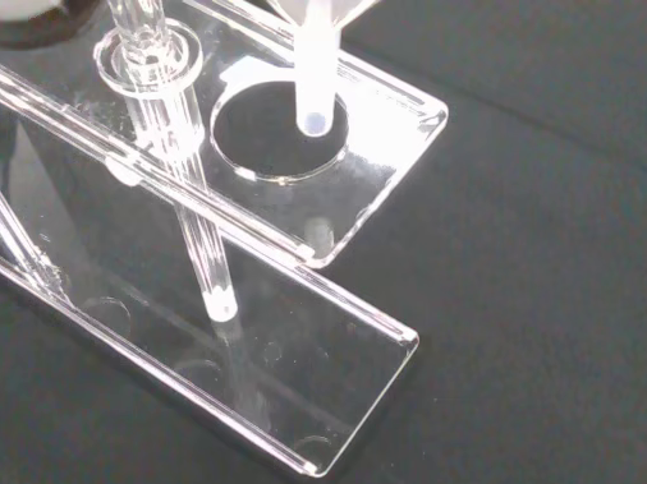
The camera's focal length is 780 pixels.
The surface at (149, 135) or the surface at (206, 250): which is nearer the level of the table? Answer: the surface at (206, 250)
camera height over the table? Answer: roughly 37.7 centimetres
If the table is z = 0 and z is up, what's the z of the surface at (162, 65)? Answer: roughly 18.8 centimetres
